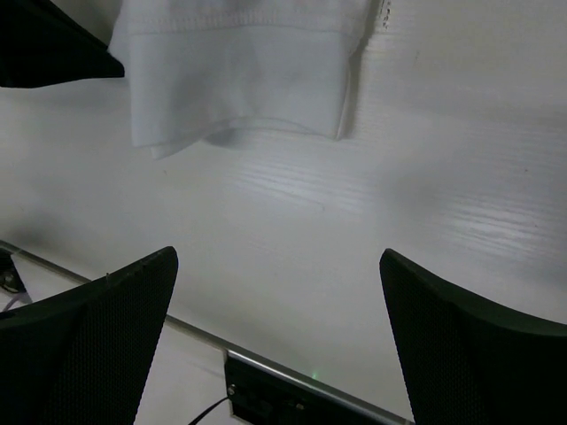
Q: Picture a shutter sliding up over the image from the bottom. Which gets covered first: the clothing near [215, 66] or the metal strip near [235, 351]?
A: the metal strip
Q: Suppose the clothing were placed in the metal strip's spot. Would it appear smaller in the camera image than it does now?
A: yes
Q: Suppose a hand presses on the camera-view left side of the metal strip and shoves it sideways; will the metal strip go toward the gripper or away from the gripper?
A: toward the gripper
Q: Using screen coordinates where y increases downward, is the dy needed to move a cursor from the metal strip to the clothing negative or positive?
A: negative
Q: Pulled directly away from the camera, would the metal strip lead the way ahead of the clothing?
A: yes
